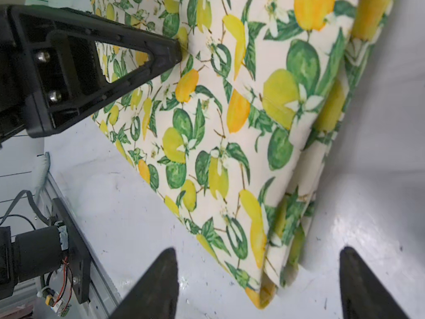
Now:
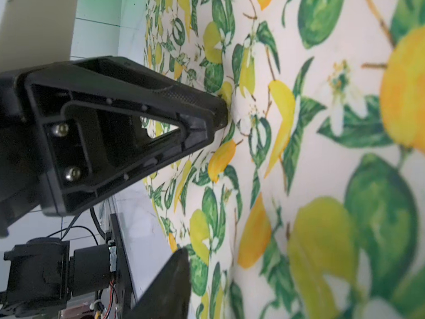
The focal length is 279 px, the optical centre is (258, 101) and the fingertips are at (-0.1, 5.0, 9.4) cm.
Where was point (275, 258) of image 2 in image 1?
[256, 114]
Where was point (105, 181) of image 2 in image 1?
[86, 101]
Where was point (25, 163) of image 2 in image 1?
[13, 86]
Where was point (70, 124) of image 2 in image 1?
[50, 53]
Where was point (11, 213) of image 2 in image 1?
[1, 131]
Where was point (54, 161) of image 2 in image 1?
[40, 83]
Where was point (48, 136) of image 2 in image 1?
[34, 61]
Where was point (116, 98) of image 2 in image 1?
[94, 29]
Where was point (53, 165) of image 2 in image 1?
[39, 86]
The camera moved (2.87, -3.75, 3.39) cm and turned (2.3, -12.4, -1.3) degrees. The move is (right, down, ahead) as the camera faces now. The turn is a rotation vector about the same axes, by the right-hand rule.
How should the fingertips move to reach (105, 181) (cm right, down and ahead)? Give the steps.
In image 1: (86, 101)
Lens distortion: small
Corrected for the turn = (86, 101) rotated by (-2.3, 12.4, 1.3) degrees = (160, 109)
Parallax in y = 109 - 181 = -72 px
Pixels from centre = 109 - 101 = 8 px
Depth = (focal length * move down - pixels from centre * move ahead) / parallax = (279 * (-3.75) - 8 * 3.39) / (-72) = (-1046.25 - 27.12) / (-72) = -1073.37 / (-72) = 14.9 cm
Right of the camera: about -8.1 cm
Down from the camera: about 4.0 cm
Offset = (right, down, depth) - fingertips = (-8.1, 4.0, 14.9) - (-0.1, 5.0, 9.4) = (-8.0, -1.0, 5.5) cm
Between the fingers? no
